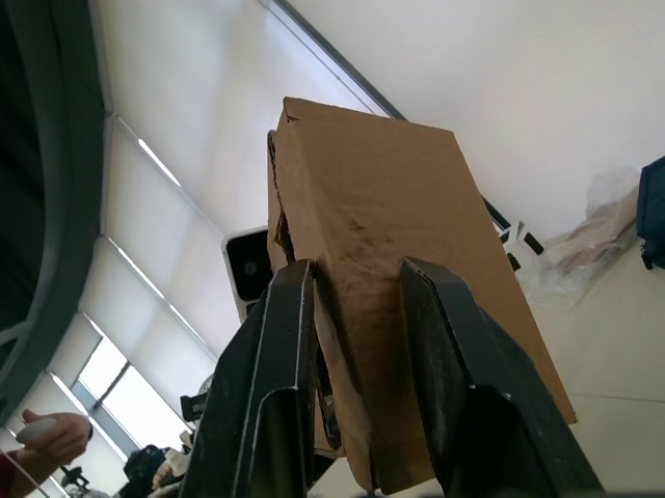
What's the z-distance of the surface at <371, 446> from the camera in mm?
85
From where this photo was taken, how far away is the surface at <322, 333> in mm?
103
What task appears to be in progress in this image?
A gripper appears to be grasping or handling an object in an indoor space.
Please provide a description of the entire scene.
The view is tilted, with two black gripper jaws in the foreground on either side of a brown cardboard box. Pale panels with bright gaps extend behind it, and a dark curved structure stands on the left. A person's hand is visible at the lower left, while clear plastic material and a dark blue item lie at the right.
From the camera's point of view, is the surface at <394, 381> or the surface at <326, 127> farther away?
surface at <326, 127>
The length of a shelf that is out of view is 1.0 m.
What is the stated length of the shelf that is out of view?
The stated length of the shelf is 1.0 m.
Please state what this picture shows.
The picture shows a worn brown cardboard box between the two black jaws of a gripper, in a room with pale surfaces.
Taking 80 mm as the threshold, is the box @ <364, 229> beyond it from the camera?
yes
